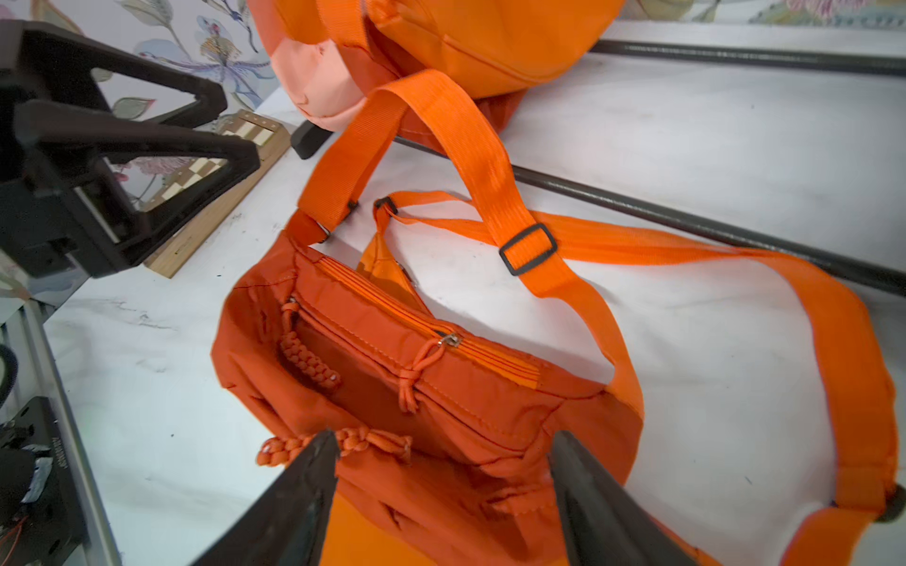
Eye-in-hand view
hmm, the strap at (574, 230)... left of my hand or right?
right

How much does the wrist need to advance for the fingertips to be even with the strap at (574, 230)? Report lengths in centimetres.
19cm

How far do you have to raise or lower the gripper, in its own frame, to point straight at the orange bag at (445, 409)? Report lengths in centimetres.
down: 8cm

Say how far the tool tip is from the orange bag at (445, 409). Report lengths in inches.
5in

